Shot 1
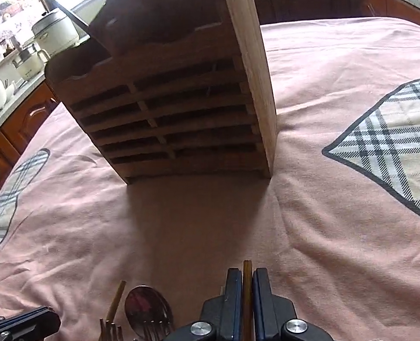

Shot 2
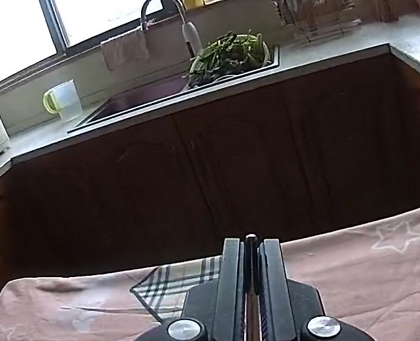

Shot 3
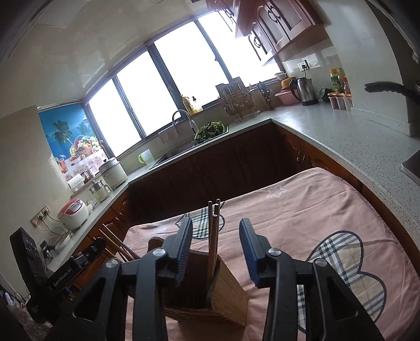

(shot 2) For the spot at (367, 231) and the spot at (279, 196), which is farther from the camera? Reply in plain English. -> Depth comparison of the spot at (367, 231) and the spot at (279, 196): the farther is the spot at (279, 196).
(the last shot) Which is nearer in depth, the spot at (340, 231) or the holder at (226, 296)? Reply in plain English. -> Of the holder at (226, 296) and the spot at (340, 231), the one nearer the lens is the holder at (226, 296).
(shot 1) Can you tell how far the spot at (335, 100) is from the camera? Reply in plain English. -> Looking through the camera, the spot at (335, 100) is about 23.3 centimetres away.
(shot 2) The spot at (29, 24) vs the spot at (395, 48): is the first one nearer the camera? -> No.
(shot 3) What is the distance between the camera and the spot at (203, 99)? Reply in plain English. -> The z-distance from the camera to the spot at (203, 99) is 175.3 centimetres.
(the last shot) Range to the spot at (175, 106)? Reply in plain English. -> Seen from the camera, the spot at (175, 106) lies at a depth of 183.0 centimetres.
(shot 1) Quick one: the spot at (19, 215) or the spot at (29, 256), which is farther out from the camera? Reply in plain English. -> For the spot at (29, 256) versus the spot at (19, 215), the deeper object is the spot at (19, 215).
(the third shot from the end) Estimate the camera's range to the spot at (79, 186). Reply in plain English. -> Seen from the camera, the spot at (79, 186) lies at a depth of 27.7 centimetres.
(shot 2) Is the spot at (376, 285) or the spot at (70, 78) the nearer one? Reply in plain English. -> When the spot at (376, 285) and the spot at (70, 78) are compared by distance to the camera, the closer is the spot at (376, 285).
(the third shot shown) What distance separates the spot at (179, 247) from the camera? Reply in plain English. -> The distance from the camera to the spot at (179, 247) comes out to 8.5 centimetres.
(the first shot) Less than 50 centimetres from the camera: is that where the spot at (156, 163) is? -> Yes.
